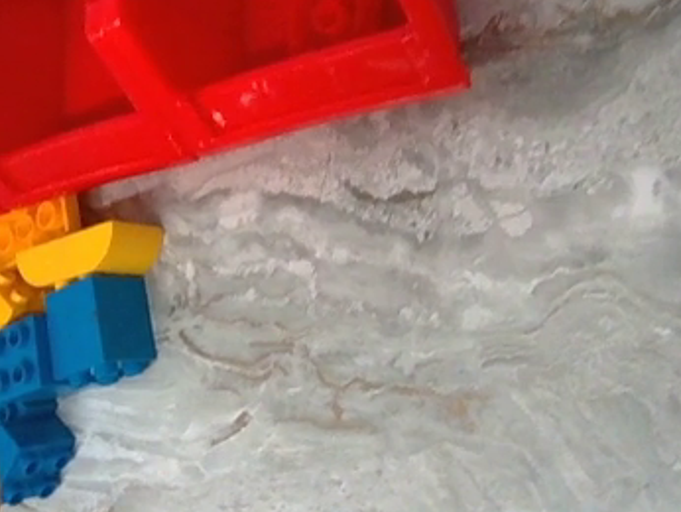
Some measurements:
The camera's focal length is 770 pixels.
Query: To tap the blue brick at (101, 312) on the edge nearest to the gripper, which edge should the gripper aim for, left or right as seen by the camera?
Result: right
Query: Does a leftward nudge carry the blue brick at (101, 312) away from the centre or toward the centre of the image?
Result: away from the centre
